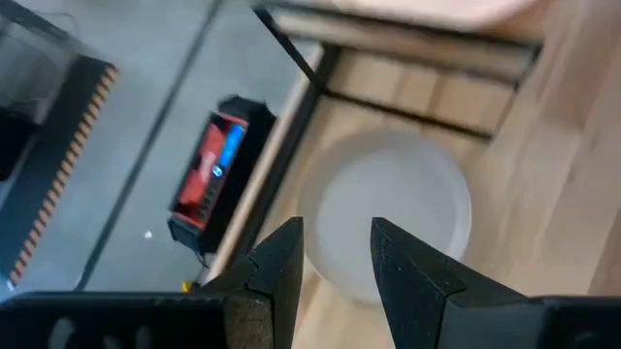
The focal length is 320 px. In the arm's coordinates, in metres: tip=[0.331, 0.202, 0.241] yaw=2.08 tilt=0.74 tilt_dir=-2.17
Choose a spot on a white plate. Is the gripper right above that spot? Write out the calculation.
White plate: at (386, 175)
Spot straight below the gripper: (413, 260)
Gap right in the picture ≈ -0.021 m
Gap up in the picture ≈ 0.093 m
Picture right, in the arm's axes = (cos(yaw), sin(yaw)) = (cos(2.08), sin(2.08)) = (-0.487, 0.873)
Picture up, in the arm's axes = (-sin(yaw), cos(yaw)) = (-0.873, -0.487)
Move = gap right × picture right + gap up × picture up = -0.021 × (-0.487, 0.873) + 0.093 × (-0.873, -0.487) = (-0.071, -0.064) m
Goal = tip + move = (0.331, 0.202) + (-0.071, -0.064) = (0.260, 0.138) m
Distance to move = √((-0.071)² + (-0.064)²) = 0.096 m
Lined up (within 0.02 m)? 0.096 ≥ 0.02, so no
